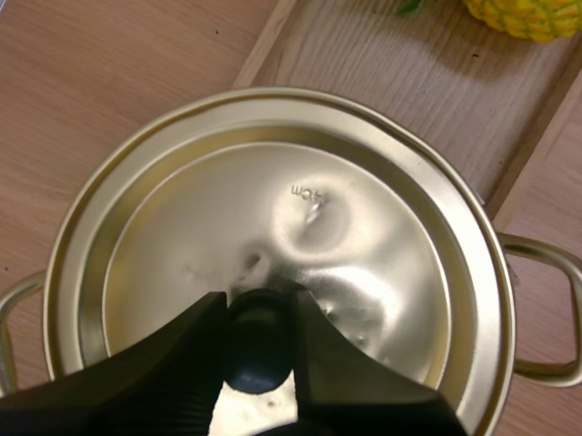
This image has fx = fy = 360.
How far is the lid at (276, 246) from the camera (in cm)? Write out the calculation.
Actual span: about 16.2 cm
Edges: (67, 217), (507, 278)
Apparent span = sqrt((507 - 67)^2 + (278 - 217)^2) = 444 px
Depth = focal length * actual span / apparent span = 360 * 16.2 / 444 = 13.1 cm
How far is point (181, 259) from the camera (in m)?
0.140
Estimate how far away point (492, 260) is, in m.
0.122
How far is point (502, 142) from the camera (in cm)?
19.7
